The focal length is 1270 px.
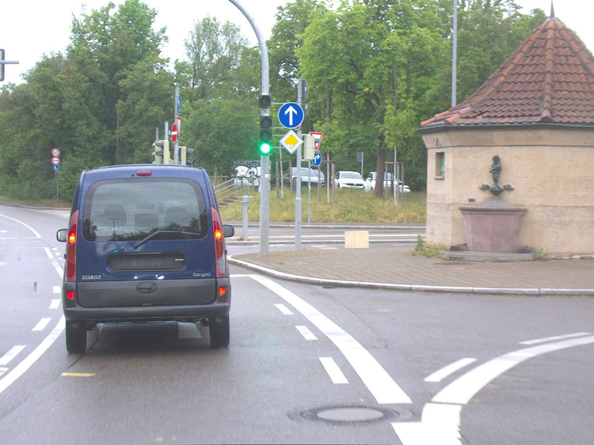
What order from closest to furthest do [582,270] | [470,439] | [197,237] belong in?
[470,439]
[197,237]
[582,270]

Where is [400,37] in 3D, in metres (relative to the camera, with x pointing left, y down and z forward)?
(-4.59, -8.13, 56.28)

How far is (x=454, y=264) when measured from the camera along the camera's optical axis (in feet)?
76.6

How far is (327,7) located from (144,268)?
58.8 metres

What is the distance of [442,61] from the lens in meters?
56.6

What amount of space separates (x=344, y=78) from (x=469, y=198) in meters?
33.1

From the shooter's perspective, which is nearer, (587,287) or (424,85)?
(587,287)

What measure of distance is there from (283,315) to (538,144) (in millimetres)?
9737

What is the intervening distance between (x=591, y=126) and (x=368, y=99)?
36281 millimetres

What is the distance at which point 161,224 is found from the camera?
11770 millimetres

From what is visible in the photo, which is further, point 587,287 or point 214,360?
point 587,287

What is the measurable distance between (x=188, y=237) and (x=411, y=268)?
12.1m

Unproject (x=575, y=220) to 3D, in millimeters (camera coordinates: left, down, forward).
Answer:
(-5315, -45, 24327)

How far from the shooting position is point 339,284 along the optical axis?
21.0m

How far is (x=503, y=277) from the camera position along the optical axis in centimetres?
2130

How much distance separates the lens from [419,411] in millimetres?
8962

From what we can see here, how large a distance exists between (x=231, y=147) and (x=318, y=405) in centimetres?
5757

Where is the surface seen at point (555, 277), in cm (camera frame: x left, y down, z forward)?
(-424, 91, 2099)

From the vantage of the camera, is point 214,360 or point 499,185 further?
point 499,185

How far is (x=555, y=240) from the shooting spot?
24.3 meters

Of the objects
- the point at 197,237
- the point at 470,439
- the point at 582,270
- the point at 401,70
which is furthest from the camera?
the point at 401,70

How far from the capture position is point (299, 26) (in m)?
67.6

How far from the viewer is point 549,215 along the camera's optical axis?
24329mm
